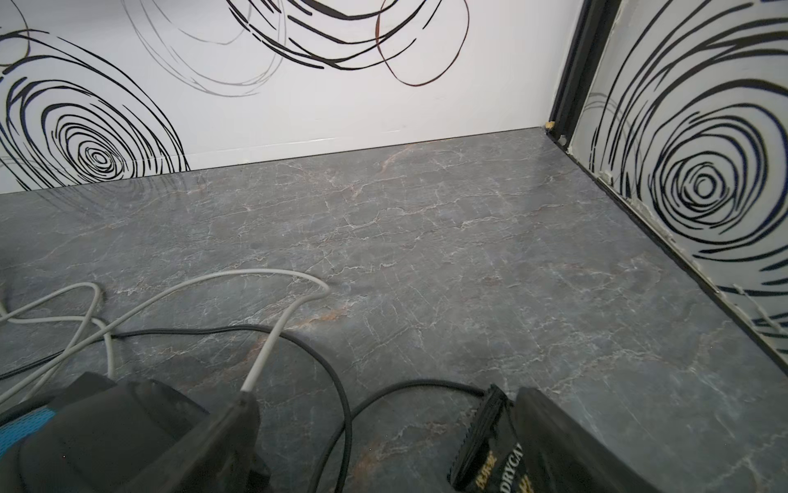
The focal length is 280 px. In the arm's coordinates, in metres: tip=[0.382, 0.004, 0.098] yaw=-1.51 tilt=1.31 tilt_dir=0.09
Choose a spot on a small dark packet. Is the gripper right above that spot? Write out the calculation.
Small dark packet: pixel (526, 450)
Going straight down, the gripper lands at: (397, 467)
Error right in the picture ≈ 0.045 m
Error up in the picture ≈ -0.013 m, after correcting for the viewing angle (in raw pixels, the point is above the landing spot)
Picture right, in the arm's axes = (cos(yaw), sin(yaw)) = (cos(-1.51), sin(-1.51)) = (0.061, -0.998)
Picture up, in the arm's axes = (-sin(yaw), cos(yaw)) = (0.998, 0.061)
Move = error right × picture right + error up × picture up = 0.045 × (0.061, -0.998) + (-0.013) × (0.998, 0.061) = (-0.010, -0.046) m
Goal = tip + move = (0.382, 0.004) + (-0.010, -0.046) = (0.372, -0.042) m
Length of the move = √((-0.010)² + (-0.046)²) = 0.047 m
Lined up (within 0.02 m)? 0.047 ≥ 0.02, so no
